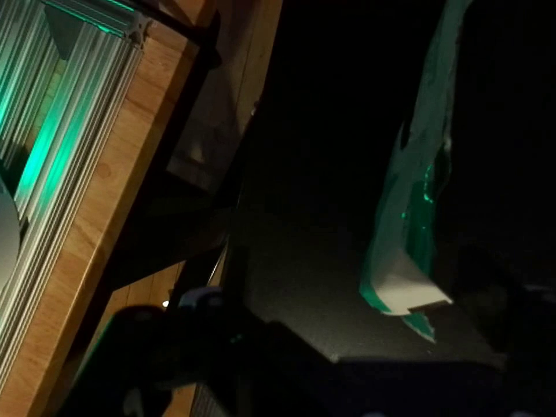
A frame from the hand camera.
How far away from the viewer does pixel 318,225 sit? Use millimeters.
around 343 mm
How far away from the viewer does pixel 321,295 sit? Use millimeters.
around 347 mm
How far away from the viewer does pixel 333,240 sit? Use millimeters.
around 342 mm
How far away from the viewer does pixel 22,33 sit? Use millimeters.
around 354 mm
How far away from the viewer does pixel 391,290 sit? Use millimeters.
around 167 mm
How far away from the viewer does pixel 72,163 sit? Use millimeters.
around 360 mm
